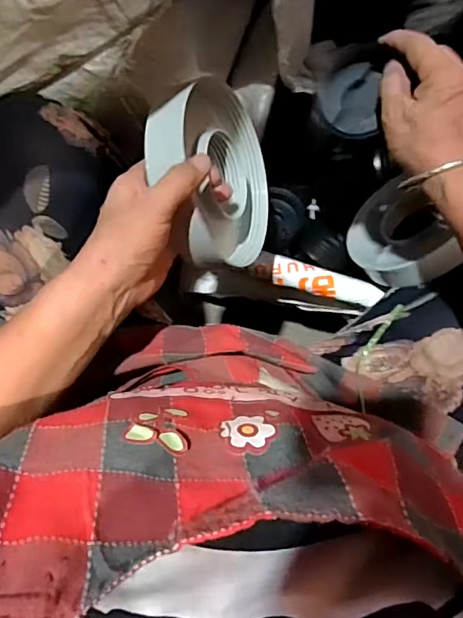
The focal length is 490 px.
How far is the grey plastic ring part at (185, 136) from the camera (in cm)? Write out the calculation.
Opposite edges: (167, 101), (257, 259)
Real size ≈ 15.9 cm
Size in pixels = √((257 − 167)² + (259 − 101)²) = 182 px
Distance from the camera = focal length × real size ÷ size in pixels = 490 × 15.9 ÷ 182 = 42.8 cm
